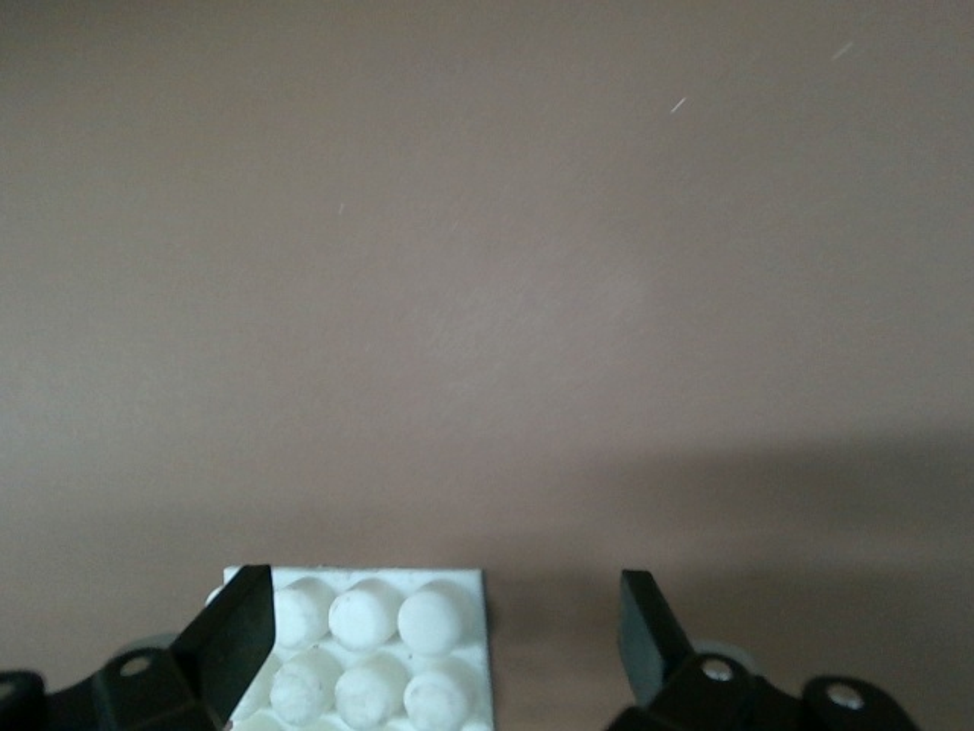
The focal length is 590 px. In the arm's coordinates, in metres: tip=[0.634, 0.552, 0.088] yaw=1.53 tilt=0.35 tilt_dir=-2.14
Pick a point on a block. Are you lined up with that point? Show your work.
Block: pixel (381, 648)
Spot straight below the gripper: (525, 522)
Error right in the picture ≈ -0.062 m
Error up in the picture ≈ -0.055 m
Picture right, in the arm's axes = (cos(yaw), sin(yaw)) = (cos(1.53), sin(1.53)) = (0.041, 0.999)
Picture up, in the arm's axes = (-sin(yaw), cos(yaw)) = (-0.999, 0.041)
Move = error right × picture right + error up × picture up = -0.062 × (0.041, 0.999) + (-0.055) × (-0.999, 0.041) = (0.052, -0.064) m
Goal = tip + move = (0.634, 0.552) + (0.052, -0.064) = (0.686, 0.488) m
Length of the move = √(0.052² + (-0.064)²) = 0.082 m
Lined up (within 0.02 m)? 0.082 ≥ 0.02, so no
